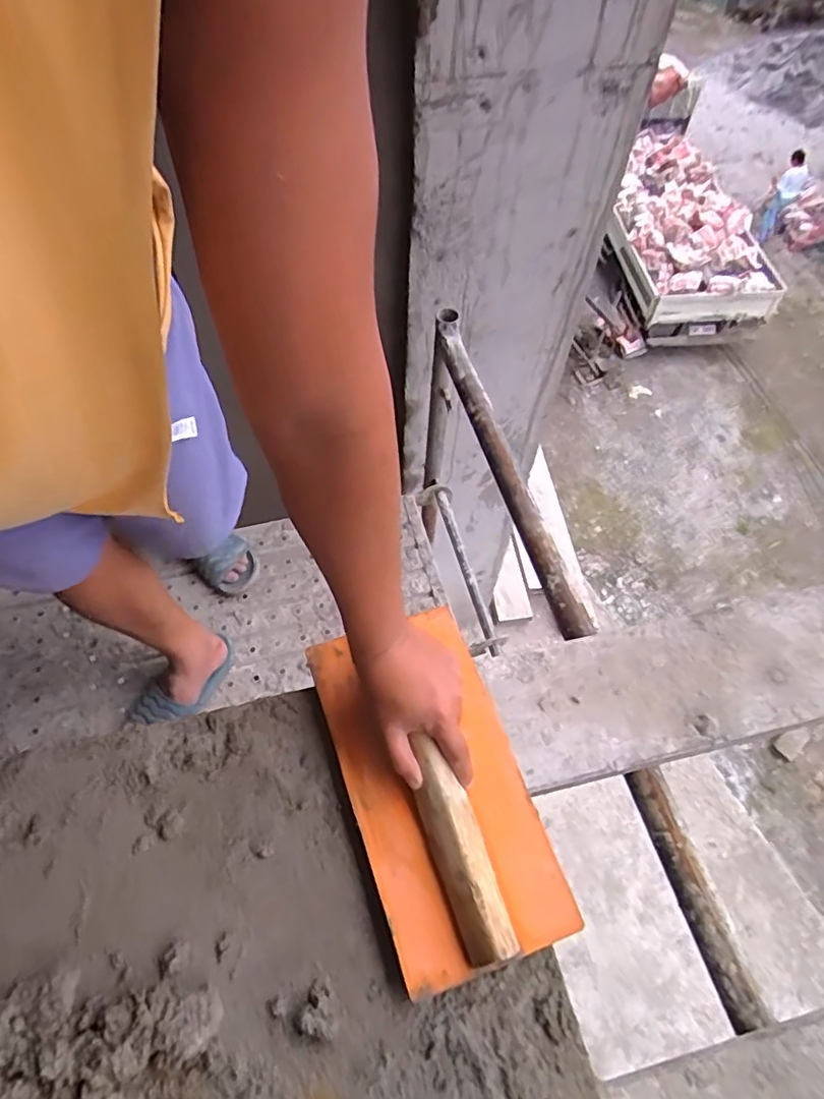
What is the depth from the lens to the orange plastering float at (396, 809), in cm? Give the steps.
Opposite edges: (341, 637), (450, 989)
Actual span across the line of sight ~ 35.0 cm
Span in the image = sqrt((450 - 341)**2 + (989 - 637)**2) = 368 px
Focal length ~ 590 px
Distance = focal length * actual span / span in the image = 590 * 35.0 / 368 = 56.1 cm
